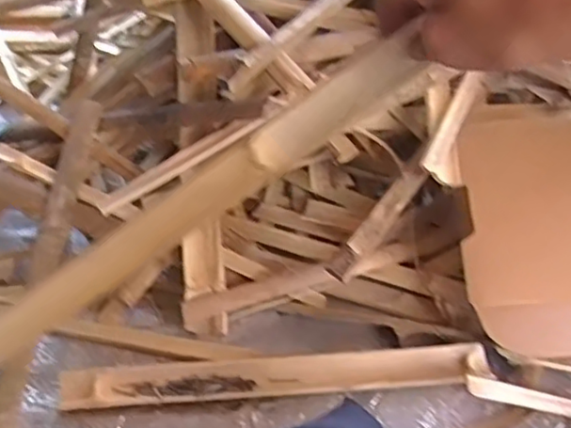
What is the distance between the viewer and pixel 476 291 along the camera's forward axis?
781 mm

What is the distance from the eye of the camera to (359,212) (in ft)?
3.340

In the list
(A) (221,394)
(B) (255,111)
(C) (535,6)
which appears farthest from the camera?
(B) (255,111)

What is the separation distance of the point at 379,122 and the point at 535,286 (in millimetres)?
302

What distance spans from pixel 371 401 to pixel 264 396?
126 mm

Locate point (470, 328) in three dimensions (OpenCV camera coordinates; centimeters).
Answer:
(24.2, 15.0, 83.5)

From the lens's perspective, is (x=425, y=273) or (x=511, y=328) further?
(x=425, y=273)

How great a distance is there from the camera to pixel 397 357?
2.521ft

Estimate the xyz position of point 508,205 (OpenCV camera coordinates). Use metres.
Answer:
(0.282, -0.011, 0.812)

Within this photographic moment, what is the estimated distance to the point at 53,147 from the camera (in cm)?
97.6

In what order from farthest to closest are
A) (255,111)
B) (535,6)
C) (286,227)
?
(286,227) > (255,111) > (535,6)

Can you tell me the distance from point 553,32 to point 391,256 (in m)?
0.586

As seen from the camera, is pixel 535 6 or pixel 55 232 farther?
pixel 55 232

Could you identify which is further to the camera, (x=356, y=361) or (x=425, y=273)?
(x=425, y=273)

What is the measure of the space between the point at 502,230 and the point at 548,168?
101mm

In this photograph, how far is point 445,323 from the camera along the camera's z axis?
2.701ft

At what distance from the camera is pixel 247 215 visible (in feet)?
3.342

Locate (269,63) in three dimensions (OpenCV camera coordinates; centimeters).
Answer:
(-2.1, -19.5, 82.6)

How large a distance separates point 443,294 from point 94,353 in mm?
468

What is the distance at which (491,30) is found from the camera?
33.1 cm

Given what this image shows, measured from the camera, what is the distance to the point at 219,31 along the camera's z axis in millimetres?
939

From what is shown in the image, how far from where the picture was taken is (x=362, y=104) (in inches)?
17.24

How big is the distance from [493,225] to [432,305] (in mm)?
131
